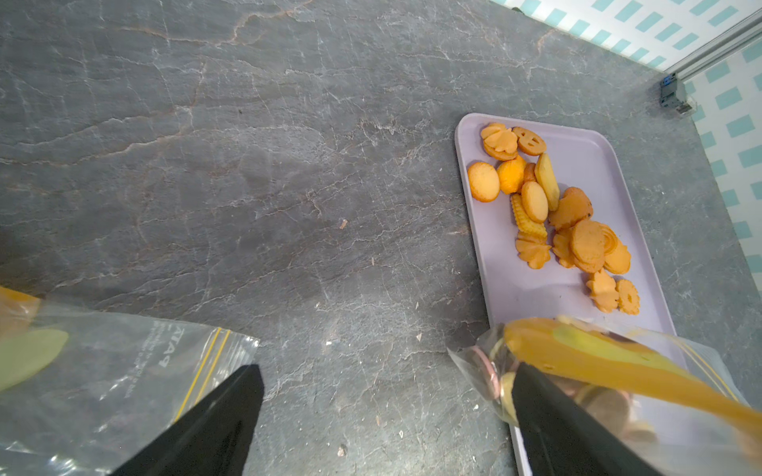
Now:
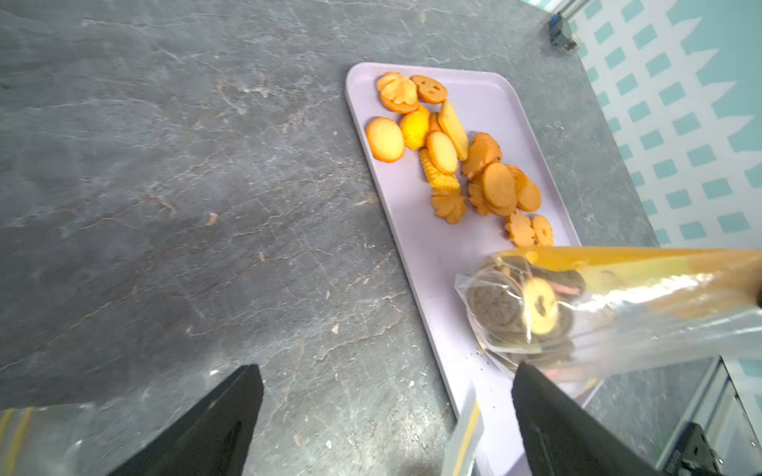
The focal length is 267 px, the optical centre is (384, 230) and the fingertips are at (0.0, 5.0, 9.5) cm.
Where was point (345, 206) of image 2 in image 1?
[440, 233]
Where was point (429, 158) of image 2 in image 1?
[521, 204]
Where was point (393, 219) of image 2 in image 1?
[481, 253]
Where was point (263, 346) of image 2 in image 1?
[364, 334]
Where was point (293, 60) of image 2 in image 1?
[416, 106]
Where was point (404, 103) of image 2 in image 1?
[504, 152]
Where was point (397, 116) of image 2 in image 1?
[496, 162]
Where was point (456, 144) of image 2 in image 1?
[548, 195]
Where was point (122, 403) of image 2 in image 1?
[271, 346]
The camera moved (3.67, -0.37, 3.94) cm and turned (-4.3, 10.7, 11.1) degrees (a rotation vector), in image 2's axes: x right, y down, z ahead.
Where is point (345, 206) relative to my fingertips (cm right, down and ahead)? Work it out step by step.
Match in image 1: (440, 233)
Lens distortion: small
With the camera's turn undone = (440, 233) rotated by (4.3, -10.7, -11.1) degrees = (387, 207)
Parallax in x = 387 - 345 = 42 px
Pixels from centre = 387 - 384 = 3 px
Depth = (focal length * move right - pixels from centre * move ahead) / parallax = (267 * 3.67 - 3 * 3.94) / 42 = (979.89 - 11.82) / 42 = 968.07 / 42 = 23.0 cm
Right of the camera = (x - centre x) * depth / focal length = (345 - 384) * 23.0 / 267 = -3.4 cm
Down from the camera = (y - centre y) * depth / focal length = (206 - 230) * 23.0 / 267 = -2.1 cm
Offset = (right, down, depth) - fingertips = (-3.4, -2.1, 23.0) - (0.0, 5.0, 9.5) = (-3.4, -7.1, 13.5) cm
Would closing now pinch that exact spot? no
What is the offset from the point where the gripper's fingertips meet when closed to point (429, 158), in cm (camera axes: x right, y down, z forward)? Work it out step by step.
Match in image 1: (521, 204)
Lens distortion: small
With the camera's turn undone = (521, 204) rotated by (4.3, -10.7, -11.1) degrees = (456, 166)
Parallax in x = 456 - 429 = 27 px
Pixels from centre = 456 - 384 = 72 px
Depth = (focal length * move right - pixels from centre * move ahead) / parallax = (267 * 3.67 - 72 * 3.94) / 27 = (979.89 - 283.68) / 27 = 696.21 / 27 = 25.8 cm
Right of the camera ≈ 4.4 cm
Down from the camera ≈ -6.5 cm
Offset = (right, down, depth) - fingertips = (4.4, -6.5, 25.8) - (0.0, 5.0, 9.5) = (4.4, -11.5, 16.3) cm
Would closing now pinch that exact spot? no
